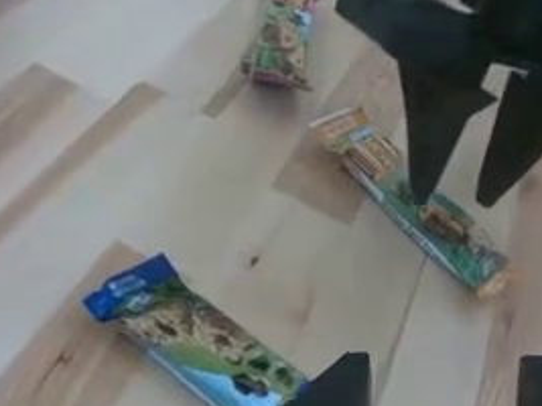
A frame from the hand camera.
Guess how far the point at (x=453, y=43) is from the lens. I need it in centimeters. 26.7
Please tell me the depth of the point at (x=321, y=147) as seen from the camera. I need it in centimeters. 38.2
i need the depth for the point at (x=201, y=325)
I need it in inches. 10.3
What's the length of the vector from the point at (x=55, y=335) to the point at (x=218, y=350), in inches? 2.4
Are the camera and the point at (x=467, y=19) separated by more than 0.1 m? Yes
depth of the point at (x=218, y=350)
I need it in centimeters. 25.7
